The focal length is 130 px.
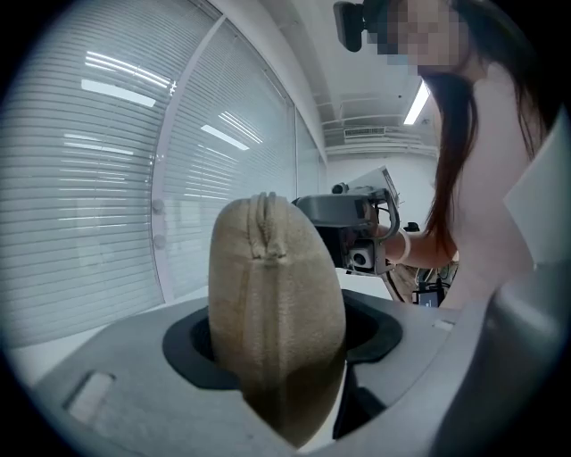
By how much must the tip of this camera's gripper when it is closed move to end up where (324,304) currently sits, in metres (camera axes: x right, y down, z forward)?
(0.011, -0.017, -0.053)

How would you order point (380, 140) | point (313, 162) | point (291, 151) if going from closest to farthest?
point (291, 151)
point (313, 162)
point (380, 140)

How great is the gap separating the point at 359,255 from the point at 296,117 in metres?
1.718

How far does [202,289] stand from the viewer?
43.7 centimetres

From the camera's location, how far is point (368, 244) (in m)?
0.155

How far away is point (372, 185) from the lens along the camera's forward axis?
15.7cm

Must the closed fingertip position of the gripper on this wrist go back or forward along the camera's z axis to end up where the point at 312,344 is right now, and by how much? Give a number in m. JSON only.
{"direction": "back", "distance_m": 0.060}

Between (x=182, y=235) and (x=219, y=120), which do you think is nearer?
(x=182, y=235)

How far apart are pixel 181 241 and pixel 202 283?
185 millimetres

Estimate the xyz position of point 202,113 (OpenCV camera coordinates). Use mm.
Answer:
(-325, -448, 389)

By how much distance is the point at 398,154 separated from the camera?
2.383 m

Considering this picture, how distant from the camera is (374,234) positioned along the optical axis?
16.2 cm

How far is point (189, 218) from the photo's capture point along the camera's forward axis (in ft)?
1.349

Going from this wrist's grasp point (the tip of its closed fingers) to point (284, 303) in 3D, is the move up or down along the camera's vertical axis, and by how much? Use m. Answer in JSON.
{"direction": "up", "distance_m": 0.020}

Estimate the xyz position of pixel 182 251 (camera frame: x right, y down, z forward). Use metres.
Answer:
(-0.342, 0.082, 0.386)

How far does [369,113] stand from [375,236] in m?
3.385

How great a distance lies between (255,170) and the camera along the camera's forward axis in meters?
0.740

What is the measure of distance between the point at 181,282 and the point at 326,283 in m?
0.507

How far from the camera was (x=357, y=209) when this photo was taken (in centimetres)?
12.4

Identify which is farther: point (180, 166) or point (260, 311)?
point (180, 166)

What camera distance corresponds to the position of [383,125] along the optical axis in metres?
2.185

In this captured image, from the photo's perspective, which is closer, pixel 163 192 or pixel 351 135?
pixel 163 192

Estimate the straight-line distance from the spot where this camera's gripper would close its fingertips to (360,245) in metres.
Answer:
0.109

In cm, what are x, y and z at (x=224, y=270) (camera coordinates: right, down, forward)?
(-2.8, 2.1, 5.9)

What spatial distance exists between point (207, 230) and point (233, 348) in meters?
0.516

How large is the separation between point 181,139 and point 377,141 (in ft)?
11.519

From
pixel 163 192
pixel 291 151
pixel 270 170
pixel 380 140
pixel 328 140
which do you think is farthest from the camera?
pixel 328 140
